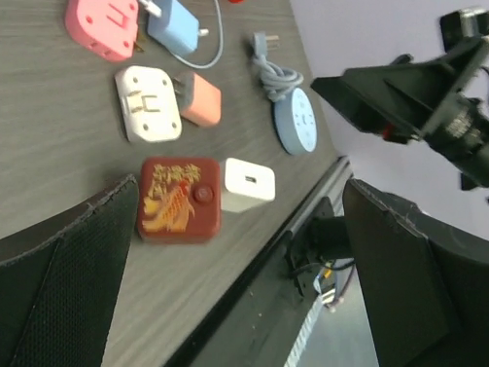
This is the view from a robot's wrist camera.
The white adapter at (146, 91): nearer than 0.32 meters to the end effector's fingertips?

yes

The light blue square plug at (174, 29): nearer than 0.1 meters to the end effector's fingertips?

no

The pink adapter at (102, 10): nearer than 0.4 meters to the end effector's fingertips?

yes

